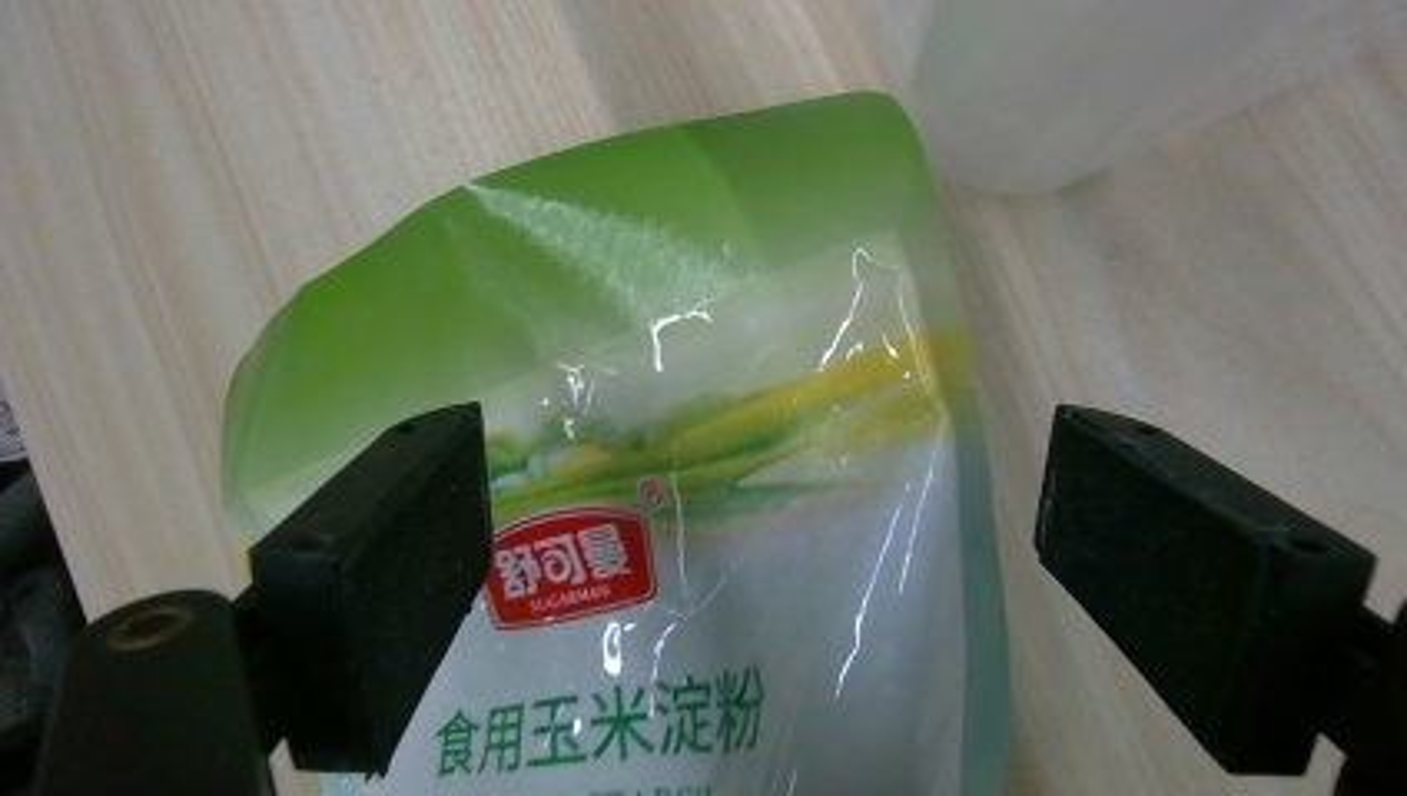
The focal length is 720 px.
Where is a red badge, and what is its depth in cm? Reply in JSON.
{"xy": [572, 562], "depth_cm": 12.1}
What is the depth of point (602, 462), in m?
0.12
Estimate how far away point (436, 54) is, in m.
0.16
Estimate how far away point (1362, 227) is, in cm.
12.5
